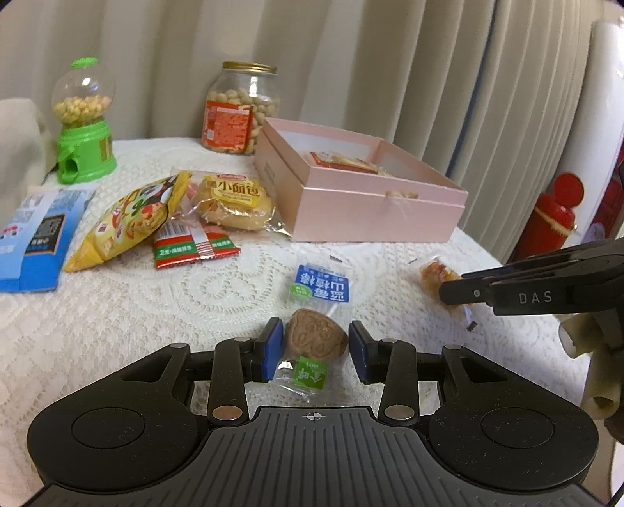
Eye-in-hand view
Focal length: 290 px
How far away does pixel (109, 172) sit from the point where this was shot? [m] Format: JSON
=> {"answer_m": 0.288}
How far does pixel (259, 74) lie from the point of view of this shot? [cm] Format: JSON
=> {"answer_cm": 38.4}
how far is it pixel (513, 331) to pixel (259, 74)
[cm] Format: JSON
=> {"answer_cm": 47.4}
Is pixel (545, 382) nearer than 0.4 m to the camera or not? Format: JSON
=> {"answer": true}
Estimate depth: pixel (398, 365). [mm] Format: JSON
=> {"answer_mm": 83}
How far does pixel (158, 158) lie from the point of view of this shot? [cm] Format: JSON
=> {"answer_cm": 34.4}
